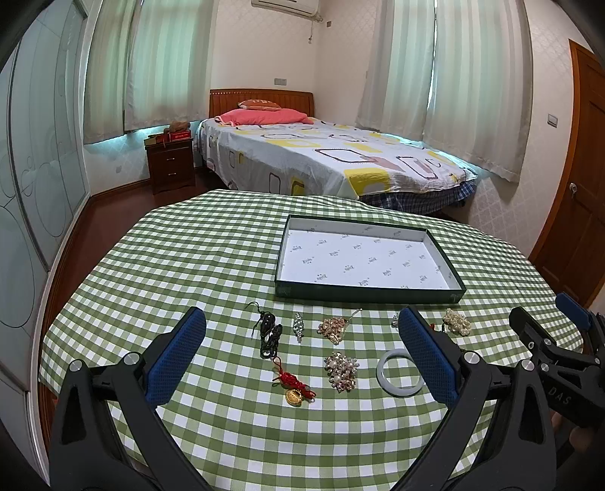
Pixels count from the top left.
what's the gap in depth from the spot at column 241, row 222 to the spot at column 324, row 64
Roughly 175.6 centimetres.
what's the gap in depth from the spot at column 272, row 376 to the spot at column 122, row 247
Roughly 16.7 centimetres.
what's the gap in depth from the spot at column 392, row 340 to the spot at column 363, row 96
Roughly 168.9 centimetres.
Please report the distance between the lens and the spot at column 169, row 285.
Roughly 34.1 centimetres.
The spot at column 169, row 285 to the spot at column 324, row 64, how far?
Best guess: 307.6 centimetres.
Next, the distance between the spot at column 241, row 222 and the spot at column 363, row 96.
roughly 219.2 centimetres
